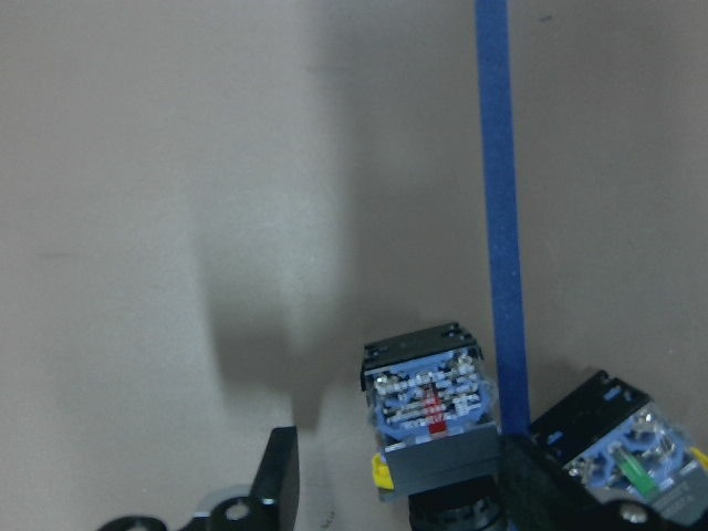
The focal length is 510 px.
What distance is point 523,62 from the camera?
0.528 ft

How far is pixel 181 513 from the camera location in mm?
177

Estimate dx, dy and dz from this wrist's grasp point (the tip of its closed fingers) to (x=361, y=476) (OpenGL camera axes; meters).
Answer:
(-0.011, -0.014, -0.016)

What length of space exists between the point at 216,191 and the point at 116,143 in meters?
0.035

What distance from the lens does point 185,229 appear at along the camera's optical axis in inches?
6.56

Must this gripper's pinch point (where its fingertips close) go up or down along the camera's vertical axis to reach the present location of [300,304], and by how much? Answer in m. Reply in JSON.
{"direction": "up", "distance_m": 0.045}

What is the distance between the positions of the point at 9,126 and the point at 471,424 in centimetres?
17.0

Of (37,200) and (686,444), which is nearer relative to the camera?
(686,444)

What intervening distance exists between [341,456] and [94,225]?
0.112 meters

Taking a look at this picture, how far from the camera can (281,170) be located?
0.165 m

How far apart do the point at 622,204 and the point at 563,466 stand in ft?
0.276

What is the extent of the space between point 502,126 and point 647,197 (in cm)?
5.3

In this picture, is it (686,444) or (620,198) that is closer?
(686,444)

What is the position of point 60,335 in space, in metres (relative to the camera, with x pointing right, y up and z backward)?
(-0.099, -0.023, -0.170)

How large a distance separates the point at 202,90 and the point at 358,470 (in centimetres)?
13.6

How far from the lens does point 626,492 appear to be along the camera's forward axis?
14.5cm

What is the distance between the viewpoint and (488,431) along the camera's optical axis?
0.144 meters

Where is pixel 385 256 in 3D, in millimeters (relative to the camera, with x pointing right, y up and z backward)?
(9, 4, -168)

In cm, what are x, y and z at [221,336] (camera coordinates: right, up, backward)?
(-4.5, -2.3, -17.0)

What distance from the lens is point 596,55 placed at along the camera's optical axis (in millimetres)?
161

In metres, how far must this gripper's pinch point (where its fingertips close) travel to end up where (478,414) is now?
0.031

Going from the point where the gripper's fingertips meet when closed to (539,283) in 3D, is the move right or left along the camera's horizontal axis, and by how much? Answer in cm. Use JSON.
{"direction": "right", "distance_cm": 4.8}

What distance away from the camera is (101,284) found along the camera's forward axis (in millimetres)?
168

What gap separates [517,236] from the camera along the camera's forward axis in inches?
6.58
